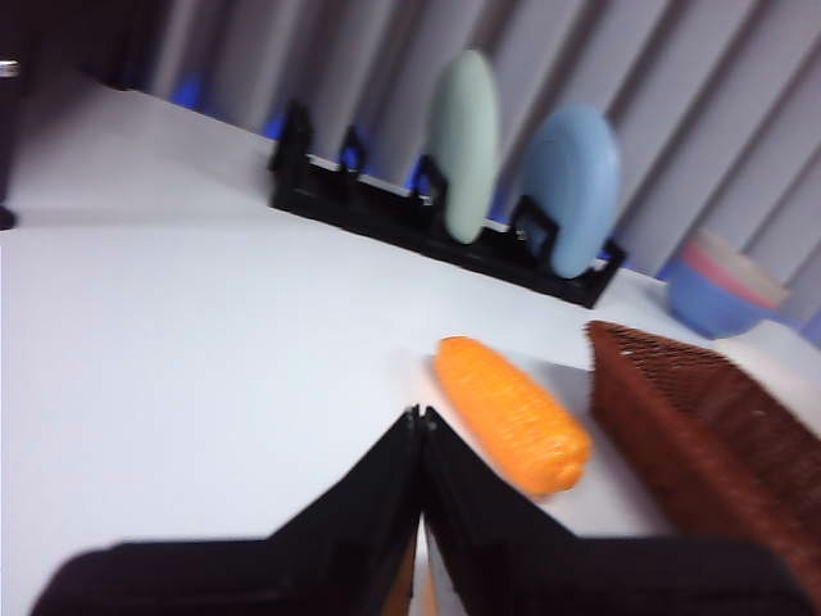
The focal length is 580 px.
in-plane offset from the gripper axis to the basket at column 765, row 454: 26.3 cm right and 18.9 cm down
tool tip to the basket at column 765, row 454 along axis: 26.5 cm
